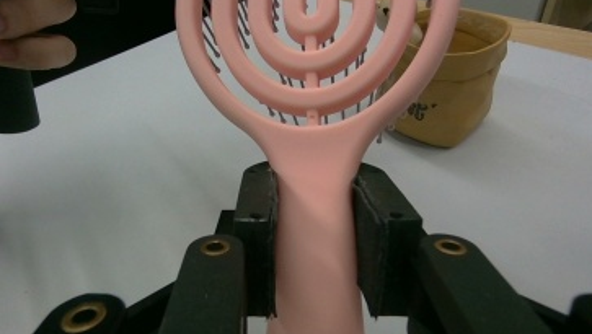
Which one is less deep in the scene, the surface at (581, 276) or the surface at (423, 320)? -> surface at (423, 320)
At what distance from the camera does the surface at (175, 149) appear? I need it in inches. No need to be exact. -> 13
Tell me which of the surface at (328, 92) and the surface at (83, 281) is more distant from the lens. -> surface at (83, 281)
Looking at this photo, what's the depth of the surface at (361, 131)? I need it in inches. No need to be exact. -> 3
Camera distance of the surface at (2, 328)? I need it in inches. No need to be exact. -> 8
